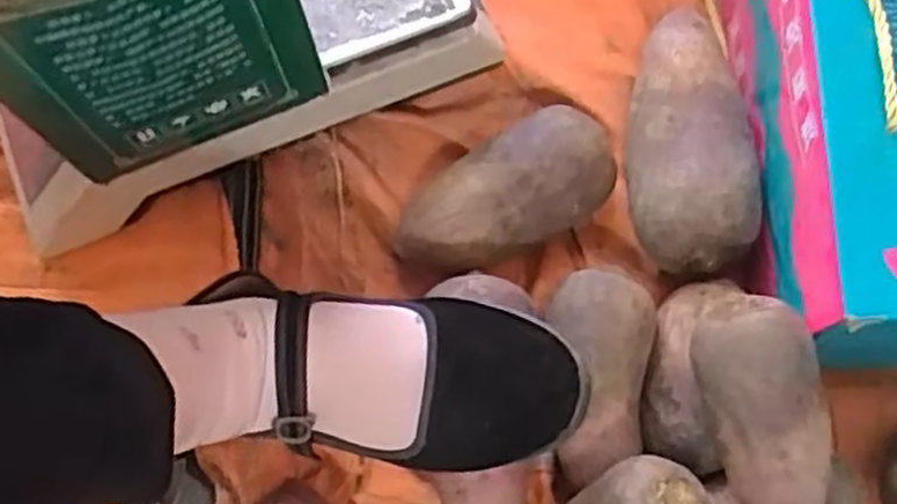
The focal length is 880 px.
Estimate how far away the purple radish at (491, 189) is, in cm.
52.9
